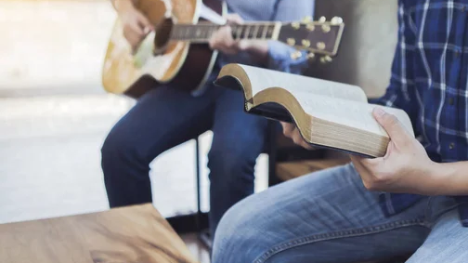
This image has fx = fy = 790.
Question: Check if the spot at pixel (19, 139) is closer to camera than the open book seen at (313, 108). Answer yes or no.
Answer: no

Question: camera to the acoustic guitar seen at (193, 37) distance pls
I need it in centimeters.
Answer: about 217.1cm

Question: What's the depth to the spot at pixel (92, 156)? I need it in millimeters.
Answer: about 2535mm

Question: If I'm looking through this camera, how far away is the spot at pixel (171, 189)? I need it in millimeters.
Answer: about 2804mm

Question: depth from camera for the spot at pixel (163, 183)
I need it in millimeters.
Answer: about 2813mm

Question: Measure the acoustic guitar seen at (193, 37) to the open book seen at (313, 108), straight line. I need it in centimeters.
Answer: about 104.1cm

